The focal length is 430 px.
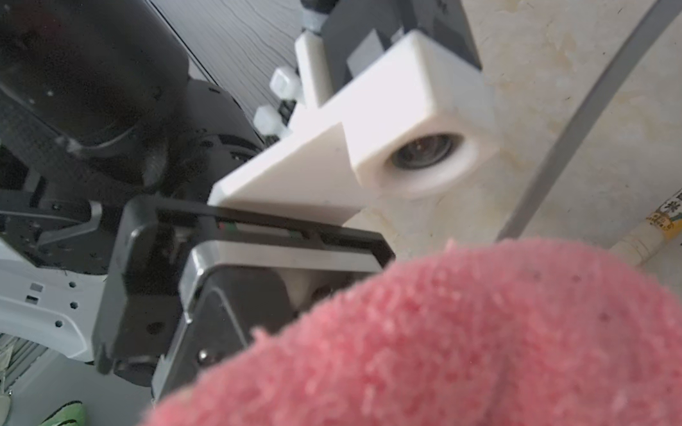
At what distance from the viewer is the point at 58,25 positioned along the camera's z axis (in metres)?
0.14

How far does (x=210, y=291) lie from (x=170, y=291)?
22 millimetres

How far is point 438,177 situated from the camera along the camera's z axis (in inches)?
4.38

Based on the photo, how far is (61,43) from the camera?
0.461 ft

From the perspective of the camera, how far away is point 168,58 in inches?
6.39

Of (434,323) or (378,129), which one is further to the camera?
(378,129)

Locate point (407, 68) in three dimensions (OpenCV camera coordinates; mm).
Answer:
(14, -27, 93)

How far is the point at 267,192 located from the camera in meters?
0.13

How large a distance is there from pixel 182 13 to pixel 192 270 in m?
0.55

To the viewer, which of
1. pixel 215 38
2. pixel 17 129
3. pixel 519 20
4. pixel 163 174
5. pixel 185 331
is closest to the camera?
pixel 185 331

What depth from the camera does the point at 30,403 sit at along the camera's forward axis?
2.297ft

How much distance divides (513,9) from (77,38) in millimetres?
503

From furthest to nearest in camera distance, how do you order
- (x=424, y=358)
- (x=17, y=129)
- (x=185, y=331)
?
(x=17, y=129), (x=185, y=331), (x=424, y=358)

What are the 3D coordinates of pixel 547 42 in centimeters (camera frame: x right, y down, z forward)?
(22.5, -16.9, 46.9)

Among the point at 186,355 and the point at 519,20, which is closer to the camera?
the point at 186,355

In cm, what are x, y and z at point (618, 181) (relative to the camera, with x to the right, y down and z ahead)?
(24.2, -2.5, 35.7)

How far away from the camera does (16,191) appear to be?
21.6 centimetres

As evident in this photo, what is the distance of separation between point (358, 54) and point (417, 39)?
17 mm

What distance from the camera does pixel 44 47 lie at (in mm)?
140

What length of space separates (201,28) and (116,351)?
545 millimetres

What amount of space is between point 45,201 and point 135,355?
11.3cm

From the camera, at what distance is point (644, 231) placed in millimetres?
310
